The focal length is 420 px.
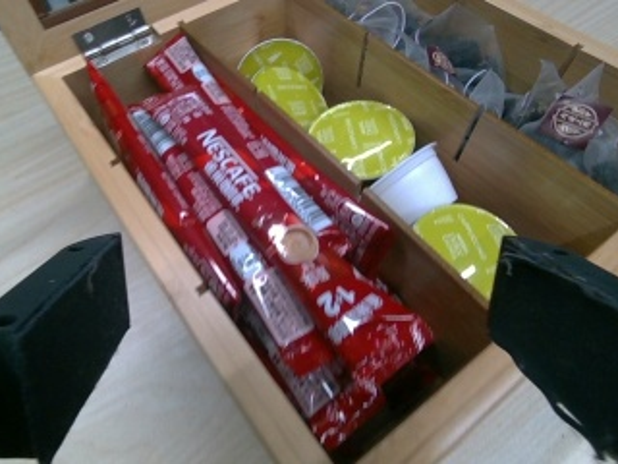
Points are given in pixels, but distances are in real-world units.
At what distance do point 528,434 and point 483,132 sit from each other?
129 mm

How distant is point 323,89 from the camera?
262 millimetres

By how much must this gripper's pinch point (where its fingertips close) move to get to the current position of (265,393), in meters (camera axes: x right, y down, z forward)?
(-0.012, 0.039, 0.005)

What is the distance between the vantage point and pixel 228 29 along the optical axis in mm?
237

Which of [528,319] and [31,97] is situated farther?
[31,97]

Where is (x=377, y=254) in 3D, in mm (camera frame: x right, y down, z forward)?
(25, 8, 161)

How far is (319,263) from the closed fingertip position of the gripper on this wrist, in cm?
2.8

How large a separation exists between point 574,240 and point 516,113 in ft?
0.23

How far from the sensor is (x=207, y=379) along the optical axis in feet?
0.63

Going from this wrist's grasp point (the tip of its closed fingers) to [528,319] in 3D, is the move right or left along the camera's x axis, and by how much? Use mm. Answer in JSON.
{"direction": "right", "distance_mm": 43}

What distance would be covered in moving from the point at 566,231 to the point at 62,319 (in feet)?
0.62

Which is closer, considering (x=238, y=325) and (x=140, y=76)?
(x=238, y=325)

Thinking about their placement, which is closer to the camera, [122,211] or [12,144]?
[122,211]

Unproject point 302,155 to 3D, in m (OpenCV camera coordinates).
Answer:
(-0.003, -0.033, 0.182)

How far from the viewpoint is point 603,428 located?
0.07 m

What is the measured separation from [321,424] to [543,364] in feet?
0.21

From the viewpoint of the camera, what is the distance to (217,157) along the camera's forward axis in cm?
16.5

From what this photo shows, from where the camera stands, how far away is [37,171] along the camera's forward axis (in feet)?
0.83

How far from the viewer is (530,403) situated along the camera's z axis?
18.9 cm

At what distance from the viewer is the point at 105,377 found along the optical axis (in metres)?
0.19

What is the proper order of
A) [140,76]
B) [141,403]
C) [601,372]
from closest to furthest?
[601,372] < [141,403] < [140,76]

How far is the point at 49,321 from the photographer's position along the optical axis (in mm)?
63

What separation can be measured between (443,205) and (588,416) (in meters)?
0.12

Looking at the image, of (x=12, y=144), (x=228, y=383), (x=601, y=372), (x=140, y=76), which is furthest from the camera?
(x=12, y=144)

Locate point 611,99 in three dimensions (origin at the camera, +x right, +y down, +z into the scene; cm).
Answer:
(13.7, -6.1, 20.4)

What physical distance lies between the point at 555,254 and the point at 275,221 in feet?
0.29

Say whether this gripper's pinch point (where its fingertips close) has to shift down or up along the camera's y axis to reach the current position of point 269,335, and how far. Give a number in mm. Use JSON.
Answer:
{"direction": "down", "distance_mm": 25}
